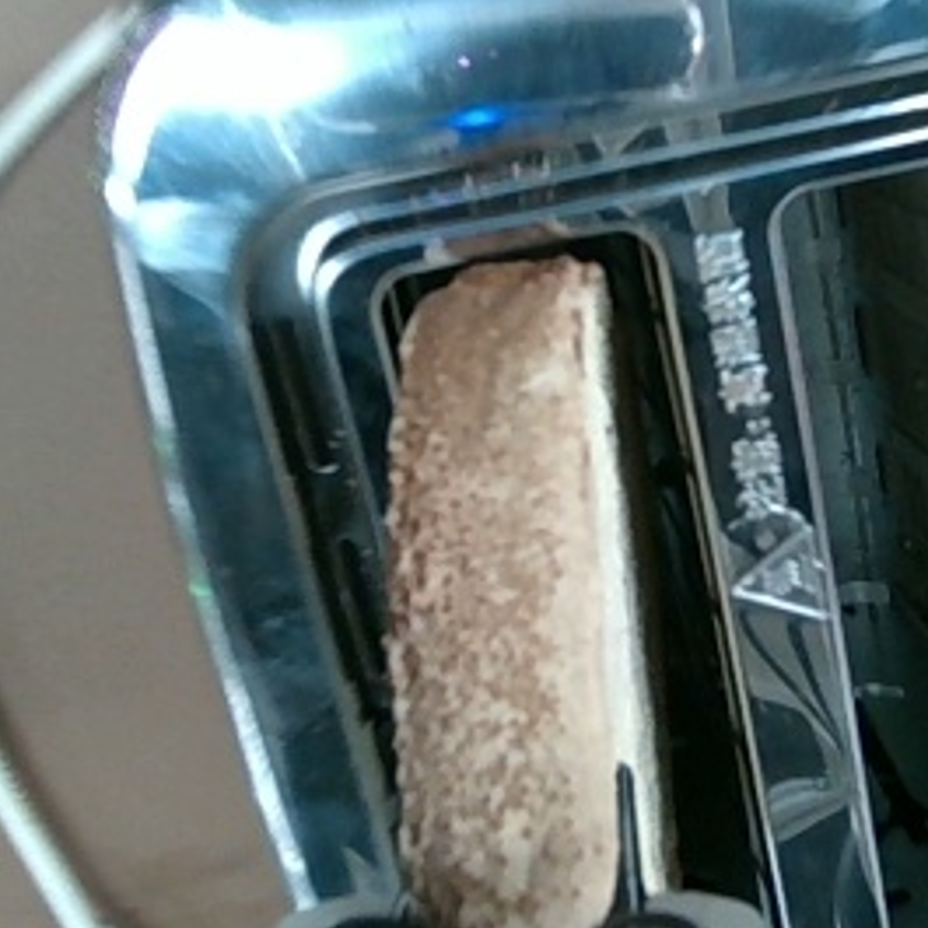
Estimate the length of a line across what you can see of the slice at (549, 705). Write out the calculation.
True size ≈ 2.6 cm
Endpoints: (396, 717), (647, 698)
Size in pixels = √((647 − 396)² + (717 − 698)²) = 252 px
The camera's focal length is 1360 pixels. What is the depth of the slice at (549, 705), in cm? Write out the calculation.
Depth = focal length × true size ÷ size in pixels = 1360 × 2.6 ÷ 252 = 14.0 cm
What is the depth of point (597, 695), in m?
0.13
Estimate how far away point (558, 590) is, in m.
0.14
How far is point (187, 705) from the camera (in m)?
0.37
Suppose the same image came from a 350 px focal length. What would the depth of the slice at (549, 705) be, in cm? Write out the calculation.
Depth = focal length × true size ÷ size in pixels = 350 × 2.6 ÷ 252 = 3.6 cm
